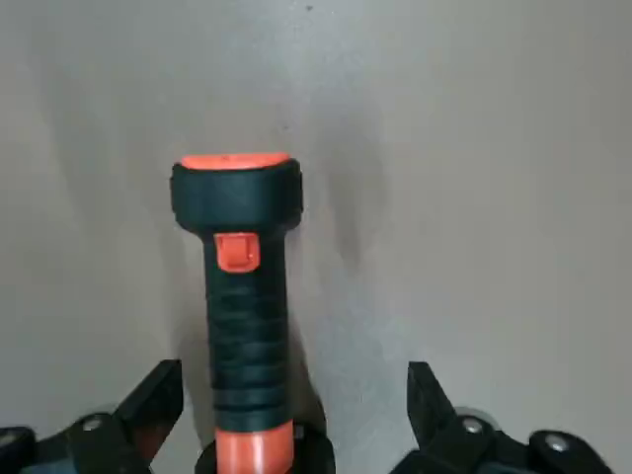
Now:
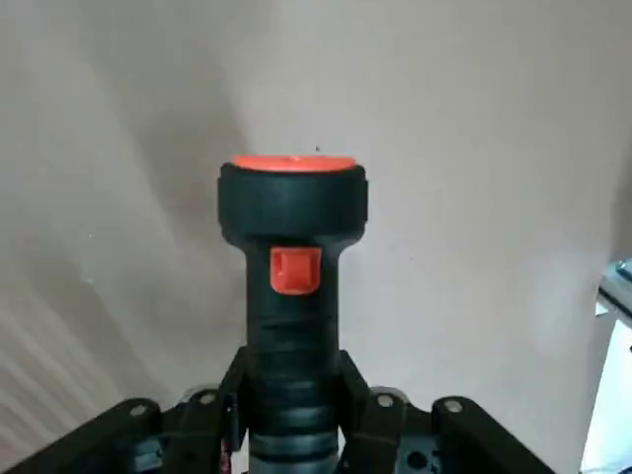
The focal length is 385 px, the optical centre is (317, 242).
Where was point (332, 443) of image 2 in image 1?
on the gripper
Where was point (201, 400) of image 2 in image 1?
on the gripper
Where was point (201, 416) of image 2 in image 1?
on the gripper
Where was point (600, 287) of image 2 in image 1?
out of view
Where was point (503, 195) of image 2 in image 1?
out of view
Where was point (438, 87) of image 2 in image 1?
[615, 444]
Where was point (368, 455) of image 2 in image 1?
on the gripper
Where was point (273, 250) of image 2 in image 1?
moved
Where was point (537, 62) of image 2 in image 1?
out of view
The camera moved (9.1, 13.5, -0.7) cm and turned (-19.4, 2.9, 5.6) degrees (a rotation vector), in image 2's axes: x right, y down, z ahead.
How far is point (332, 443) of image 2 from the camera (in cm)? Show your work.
Match in image 1: it moves with the camera, so can't triangulate
Depth ≈ 12.3 cm
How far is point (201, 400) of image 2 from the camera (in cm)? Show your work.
Match in image 1: it moves with the camera, so can't triangulate
Depth ≈ 10.8 cm
